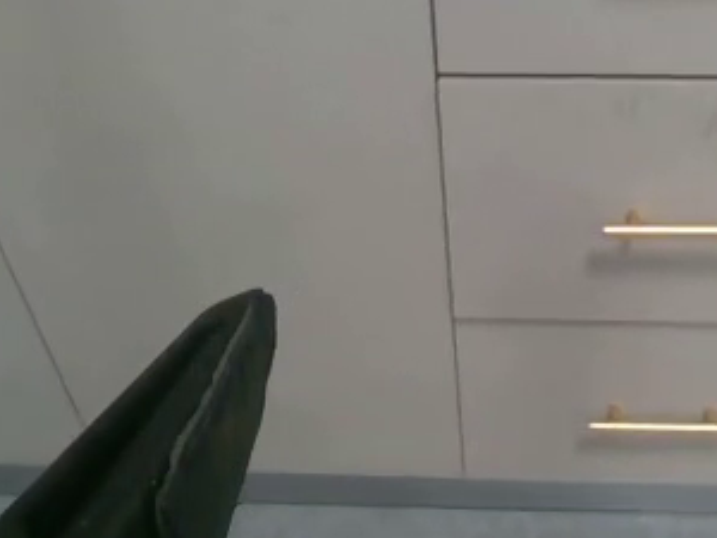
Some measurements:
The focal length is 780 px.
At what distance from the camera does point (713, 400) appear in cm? 67.2 centimetres.
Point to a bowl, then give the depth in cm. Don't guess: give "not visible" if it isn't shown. not visible
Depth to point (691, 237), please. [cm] 59.3 centimetres.
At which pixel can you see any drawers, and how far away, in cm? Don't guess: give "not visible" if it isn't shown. (711, 199), 57.6 centimetres
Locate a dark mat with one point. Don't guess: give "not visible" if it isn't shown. not visible
